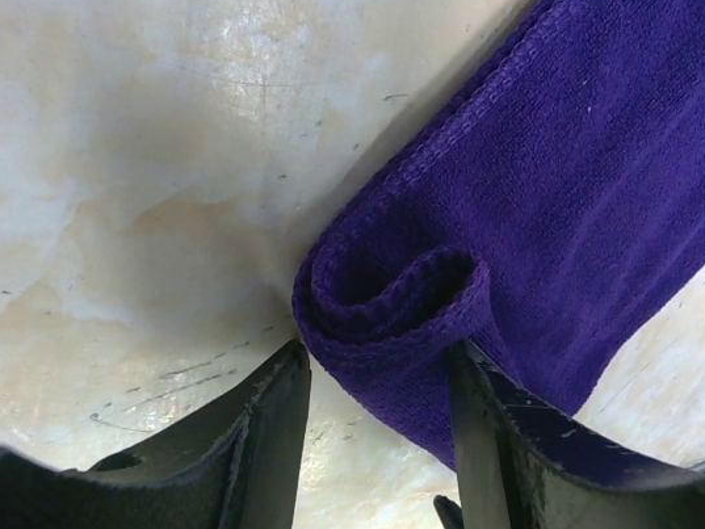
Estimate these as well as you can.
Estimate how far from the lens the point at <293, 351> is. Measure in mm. It's about 132 millimeters away.
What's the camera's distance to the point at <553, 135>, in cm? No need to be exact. It's 15 centimeters away.
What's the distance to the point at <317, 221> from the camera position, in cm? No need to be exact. That's 13 centimeters.
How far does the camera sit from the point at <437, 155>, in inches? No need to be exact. Looks like 5 inches.
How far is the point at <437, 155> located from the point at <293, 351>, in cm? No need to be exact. It's about 6 centimeters.
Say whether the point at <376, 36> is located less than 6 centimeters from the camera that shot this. No
